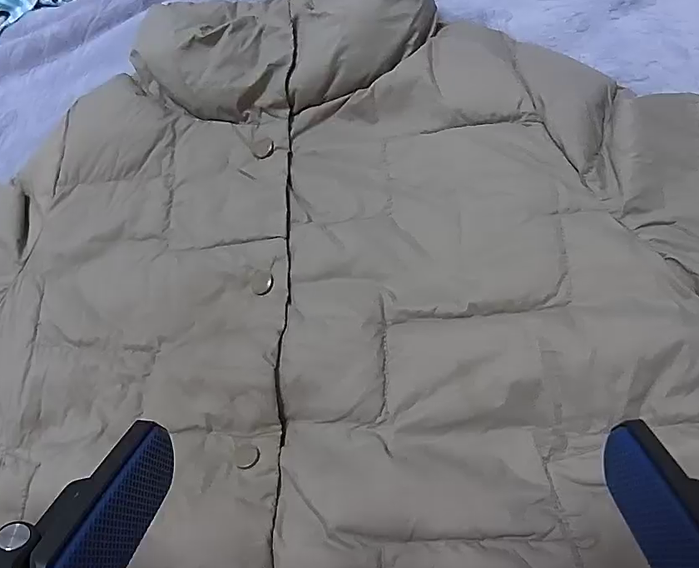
1. Which of the point at column 103, row 396 and the point at column 97, row 114 is the camera farther from?
the point at column 97, row 114
2. What's the distance between the point at column 513, row 470 and the point at column 348, row 48? Round it.
28 cm
3. What depth does the camera see the point at column 662, row 343 at? Round it.
22 cm
4. Need the farther of the point at column 90, row 1 and the point at column 181, row 306 from the camera.
the point at column 90, row 1
5. The point at column 513, row 470: more than 10 cm from the lens or not?
yep
6. how far between the point at column 662, row 343 and the point at column 97, row 114
Round it.
41 cm
7. Report the point-to-point distance between the point at column 103, row 396 and the point at column 90, row 1. Round it.
45 cm
8. From this vantage point, how far off is the point at column 348, row 48? Round it.
32 cm
